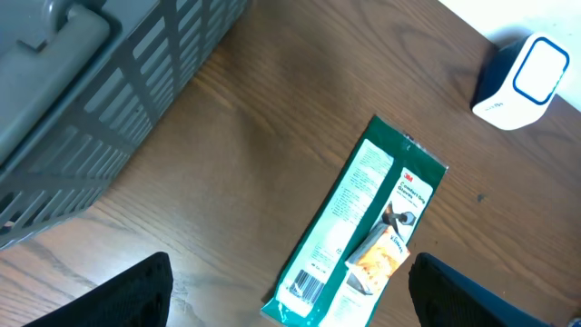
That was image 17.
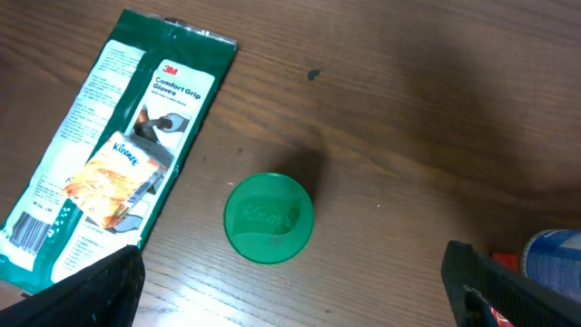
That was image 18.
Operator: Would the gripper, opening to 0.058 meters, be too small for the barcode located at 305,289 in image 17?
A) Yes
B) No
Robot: B)
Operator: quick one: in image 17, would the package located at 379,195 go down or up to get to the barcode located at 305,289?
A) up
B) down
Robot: B)
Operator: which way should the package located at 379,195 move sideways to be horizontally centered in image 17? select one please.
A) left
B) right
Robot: A)
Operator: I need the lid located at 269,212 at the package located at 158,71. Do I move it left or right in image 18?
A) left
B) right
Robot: A)
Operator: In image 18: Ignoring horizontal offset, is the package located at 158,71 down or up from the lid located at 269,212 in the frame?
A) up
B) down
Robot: A)
